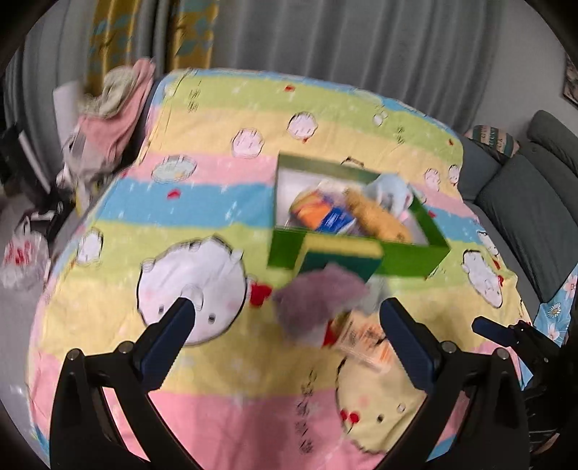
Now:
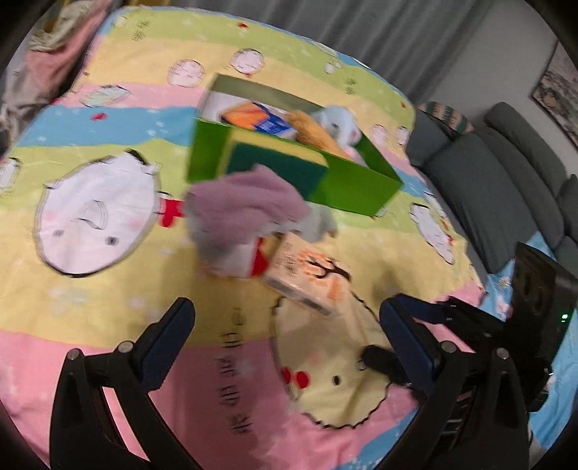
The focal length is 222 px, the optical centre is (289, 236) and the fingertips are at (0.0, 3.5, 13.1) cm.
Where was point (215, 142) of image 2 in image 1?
[291, 245]
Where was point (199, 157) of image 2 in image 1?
[277, 251]
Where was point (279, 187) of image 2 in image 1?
[344, 281]
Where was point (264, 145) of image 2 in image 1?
[331, 250]
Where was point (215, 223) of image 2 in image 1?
[297, 314]
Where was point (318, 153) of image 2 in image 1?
[375, 244]
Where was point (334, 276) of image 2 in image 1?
[386, 342]
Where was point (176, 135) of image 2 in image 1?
[251, 216]
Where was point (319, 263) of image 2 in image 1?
[375, 333]
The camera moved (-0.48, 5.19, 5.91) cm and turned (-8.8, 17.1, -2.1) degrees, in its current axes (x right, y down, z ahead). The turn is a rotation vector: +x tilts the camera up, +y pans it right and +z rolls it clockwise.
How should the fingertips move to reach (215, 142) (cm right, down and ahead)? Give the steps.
Match in image 1: (291, 245)
Lens distortion: too large to triangulate
Depth by eye ~ 18.0 cm
Right of the camera ~ -6.7 cm
Down from the camera ~ -8.5 cm
From the fingertips = (right, down, depth) - fingertips = (-6.7, -8.5, 18.0) - (0.0, 3.5, 13.1) = (-6.7, -12.0, 4.9) cm
Between the fingers? no
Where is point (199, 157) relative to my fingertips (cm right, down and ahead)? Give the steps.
Match in image 1: (277, 251)
Lens distortion: too large to triangulate
Depth by eye ~ 18.8 cm
Right of the camera ~ -8.6 cm
Down from the camera ~ -7.5 cm
From the fingertips = (right, down, depth) - fingertips = (-8.6, -7.5, 18.8) - (0.0, 3.5, 13.1) = (-8.6, -11.0, 5.7) cm
Between the fingers? no
